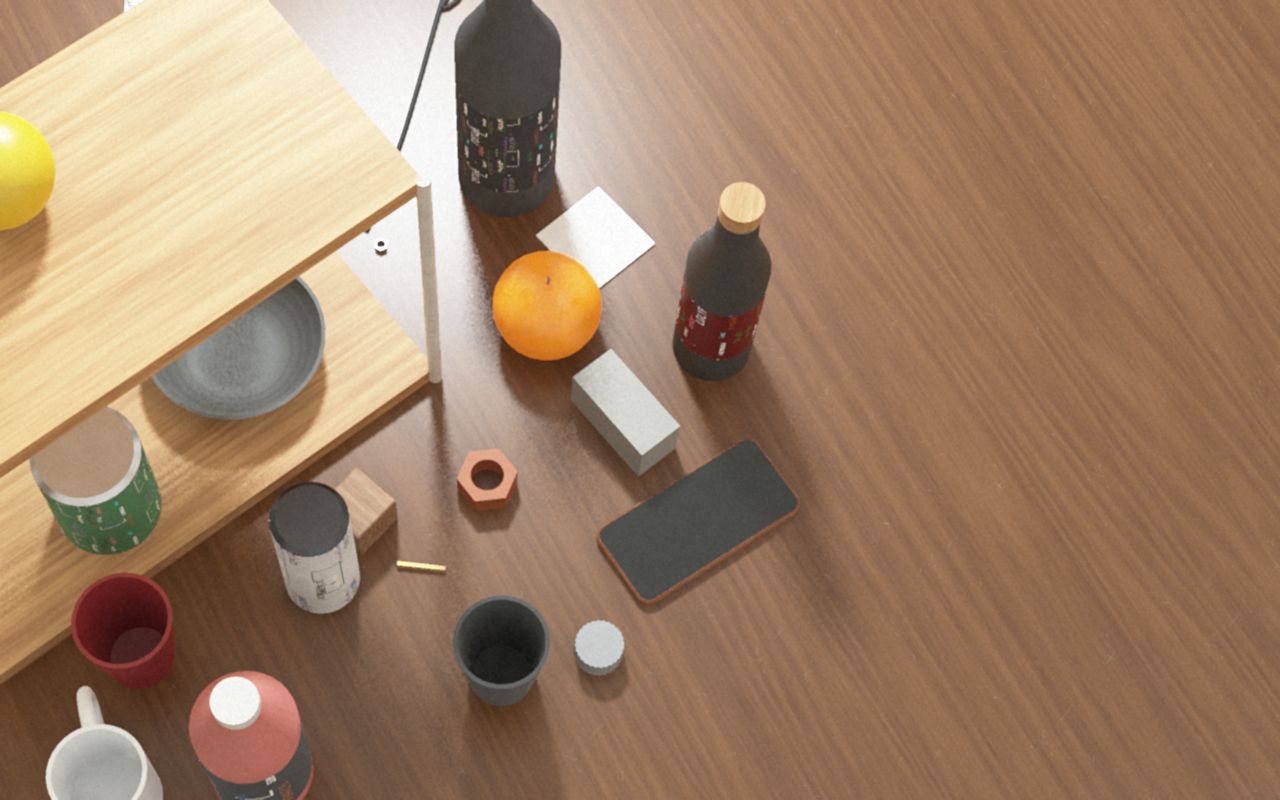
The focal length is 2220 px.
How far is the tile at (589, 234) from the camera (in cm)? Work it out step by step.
True size ≈ 6.5 cm
Opposite edges: (566, 211), (623, 268)
Apparent size = √((623 − 566)² + (268 − 211)²) = 81 px
Depth = focal length × true size / apparent size = 2220 × 6.5 / 81 = 178.1 cm
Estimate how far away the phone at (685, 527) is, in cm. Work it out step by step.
True size ≈ 14.2 cm
Opposite edges: (617, 571), (777, 470)
Apparent size = √((777 − 617)² + (571 − 470)²) = 189 px
Depth = focal length × true size / apparent size = 2220 × 14.2 / 189 = 166.8 cm
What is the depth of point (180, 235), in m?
1.356
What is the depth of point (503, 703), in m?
1.560
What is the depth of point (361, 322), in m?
1.661
